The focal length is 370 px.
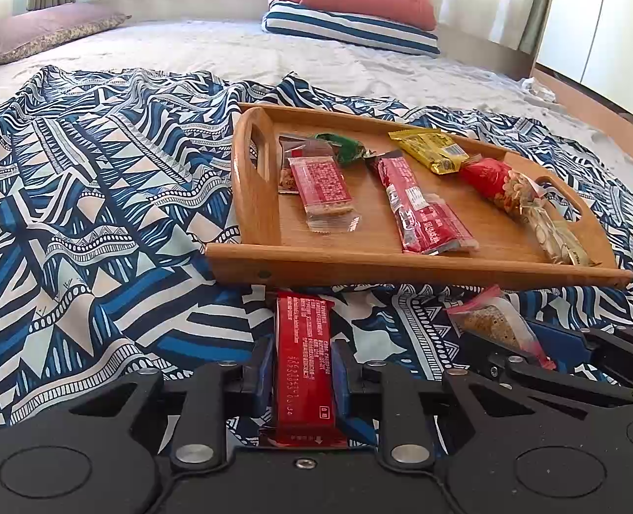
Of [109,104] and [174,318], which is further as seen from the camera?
[109,104]

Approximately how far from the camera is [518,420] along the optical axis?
6.4cm

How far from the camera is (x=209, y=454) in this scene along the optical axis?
2.30 inches

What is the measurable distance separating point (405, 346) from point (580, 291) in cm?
17.0

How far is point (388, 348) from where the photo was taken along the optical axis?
18.7 cm

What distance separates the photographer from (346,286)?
0.699ft

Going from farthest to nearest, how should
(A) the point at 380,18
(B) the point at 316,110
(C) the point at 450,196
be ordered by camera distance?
(A) the point at 380,18 → (B) the point at 316,110 → (C) the point at 450,196

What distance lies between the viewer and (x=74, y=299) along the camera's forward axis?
15.7 cm

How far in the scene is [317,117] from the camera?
1.270ft

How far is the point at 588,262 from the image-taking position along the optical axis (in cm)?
27.0

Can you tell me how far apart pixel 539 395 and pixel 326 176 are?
0.210 m

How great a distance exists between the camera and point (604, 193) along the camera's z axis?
19.18 inches

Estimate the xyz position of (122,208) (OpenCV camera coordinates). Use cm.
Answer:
(-13.8, -3.5, 23.6)

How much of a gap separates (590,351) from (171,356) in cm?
21.2

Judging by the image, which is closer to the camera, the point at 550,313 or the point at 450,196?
the point at 550,313

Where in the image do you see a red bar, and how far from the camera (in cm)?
(303, 367), 14.1 cm

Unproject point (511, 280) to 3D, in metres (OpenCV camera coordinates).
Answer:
(0.132, 0.016, 0.224)

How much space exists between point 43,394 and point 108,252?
0.101 m
